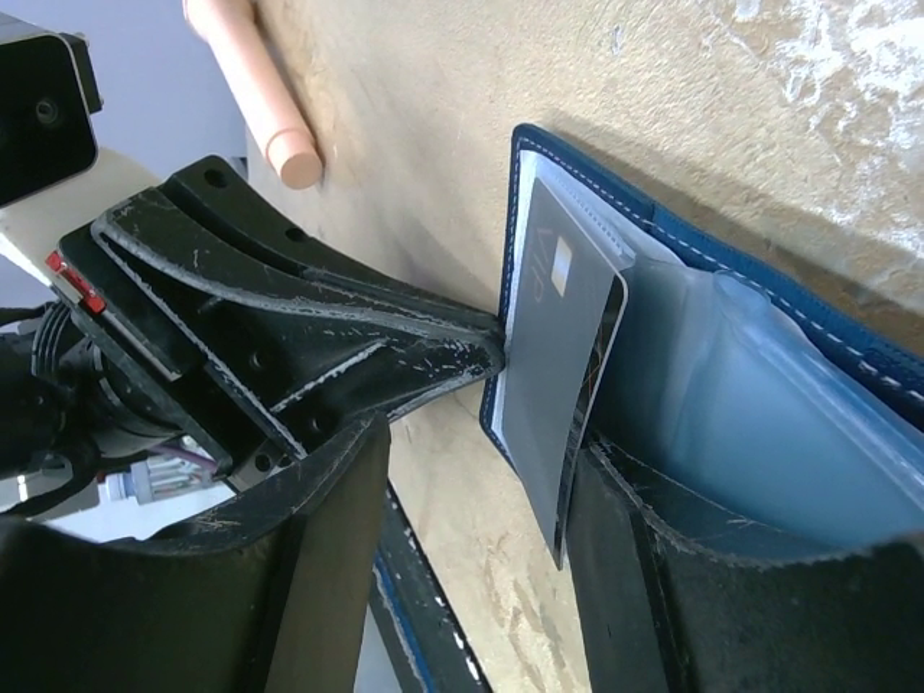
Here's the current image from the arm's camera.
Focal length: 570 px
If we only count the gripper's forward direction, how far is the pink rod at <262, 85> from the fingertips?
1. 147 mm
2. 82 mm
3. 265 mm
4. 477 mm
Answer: 3.
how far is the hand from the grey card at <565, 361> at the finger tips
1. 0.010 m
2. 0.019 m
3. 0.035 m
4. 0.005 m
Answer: 3.
